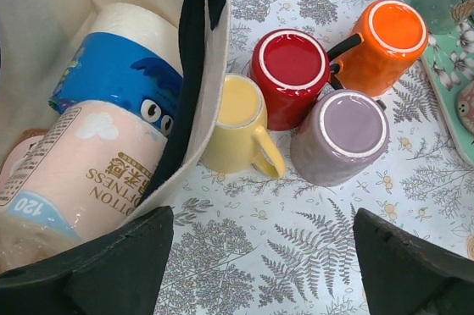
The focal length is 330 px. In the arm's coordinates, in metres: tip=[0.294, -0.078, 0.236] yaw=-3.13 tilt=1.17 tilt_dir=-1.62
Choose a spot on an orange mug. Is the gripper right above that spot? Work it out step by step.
Orange mug: pixel (391, 29)
Spot straight below the gripper: (232, 250)
Gap right in the image ~ 0.164 m
Gap up in the image ~ 0.241 m
Image right, in the arm's axes = (cos(yaw), sin(yaw)) = (cos(-3.13), sin(-3.13)) = (-1.000, -0.012)
Image up, in the arm's axes = (-sin(yaw), cos(yaw)) = (0.012, -1.000)
Move = gap right * image right + gap up * image up = 0.164 * (-1.000, -0.012) + 0.241 * (0.012, -1.000) = (-0.161, -0.243) m
Goal = tip + move = (0.294, -0.078) + (-0.161, -0.243) = (0.133, -0.321) m
Distance to move = sqrt((-0.161)**2 + (-0.243)**2) = 0.291 m
Lined up (within 0.02 m)? 0.291 >= 0.02, so no
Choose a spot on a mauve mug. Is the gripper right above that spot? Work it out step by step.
Mauve mug: pixel (343, 135)
Spot straight below the gripper: (232, 250)
Gap right in the image ~ 0.099 m
Gap up in the image ~ 0.106 m
Image right, in the arm's axes = (cos(yaw), sin(yaw)) = (cos(-3.13), sin(-3.13)) = (-1.000, -0.012)
Image up, in the arm's axes = (-sin(yaw), cos(yaw)) = (0.012, -1.000)
Move = gap right * image right + gap up * image up = 0.099 * (-1.000, -0.012) + 0.106 * (0.012, -1.000) = (-0.098, -0.107) m
Goal = tip + move = (0.294, -0.078) + (-0.098, -0.107) = (0.196, -0.185) m
Distance to move = sqrt((-0.098)**2 + (-0.107)**2) = 0.145 m
Lined up (within 0.02 m)? 0.145 >= 0.02, so no
